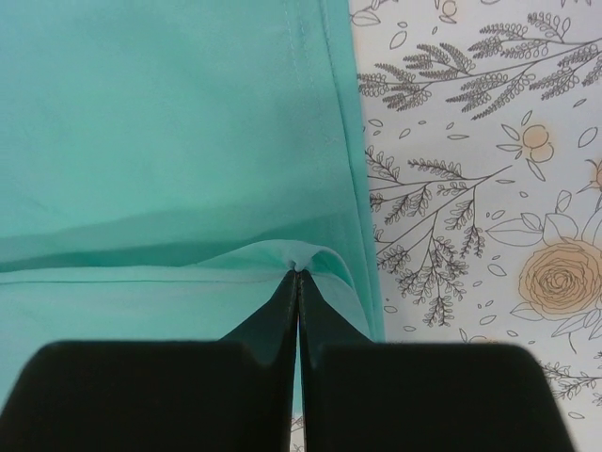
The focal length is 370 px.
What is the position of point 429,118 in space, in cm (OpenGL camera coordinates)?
(5.8, 5.1, -16.8)

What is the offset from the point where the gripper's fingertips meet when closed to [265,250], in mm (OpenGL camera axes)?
(-17, 9, -45)

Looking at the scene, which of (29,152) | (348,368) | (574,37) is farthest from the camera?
(29,152)

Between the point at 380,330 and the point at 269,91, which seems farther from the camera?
the point at 380,330

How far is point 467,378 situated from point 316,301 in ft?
0.25

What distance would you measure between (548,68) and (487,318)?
120mm

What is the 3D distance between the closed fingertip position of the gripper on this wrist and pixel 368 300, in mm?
62

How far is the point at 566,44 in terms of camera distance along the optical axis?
152mm

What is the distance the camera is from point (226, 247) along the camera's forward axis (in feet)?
0.66

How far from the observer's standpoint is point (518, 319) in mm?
189

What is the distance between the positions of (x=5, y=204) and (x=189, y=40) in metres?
0.15

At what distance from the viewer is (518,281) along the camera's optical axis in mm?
183

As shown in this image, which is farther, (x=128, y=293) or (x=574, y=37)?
(x=128, y=293)

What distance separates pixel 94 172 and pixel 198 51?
0.286 feet

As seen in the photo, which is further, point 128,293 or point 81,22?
point 128,293

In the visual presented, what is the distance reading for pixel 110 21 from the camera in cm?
17.7

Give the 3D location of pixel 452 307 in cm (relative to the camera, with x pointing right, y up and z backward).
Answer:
(7.9, -4.0, -19.2)

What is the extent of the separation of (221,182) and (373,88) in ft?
0.29

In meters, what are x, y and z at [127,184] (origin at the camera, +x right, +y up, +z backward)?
(-0.094, 0.025, -0.199)

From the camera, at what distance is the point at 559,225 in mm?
173

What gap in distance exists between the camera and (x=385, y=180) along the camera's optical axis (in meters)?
0.18

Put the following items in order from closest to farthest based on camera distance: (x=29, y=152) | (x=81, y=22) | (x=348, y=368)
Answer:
(x=348, y=368), (x=81, y=22), (x=29, y=152)

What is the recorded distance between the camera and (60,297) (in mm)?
225

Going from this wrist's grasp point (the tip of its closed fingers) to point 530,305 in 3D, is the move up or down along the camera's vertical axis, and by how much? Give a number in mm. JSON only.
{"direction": "down", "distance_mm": 19}

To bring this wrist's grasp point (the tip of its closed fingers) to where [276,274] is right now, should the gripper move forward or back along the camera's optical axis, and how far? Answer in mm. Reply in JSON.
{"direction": "forward", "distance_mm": 50}

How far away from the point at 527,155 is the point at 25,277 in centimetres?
28.6

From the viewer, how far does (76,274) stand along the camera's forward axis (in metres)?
0.22
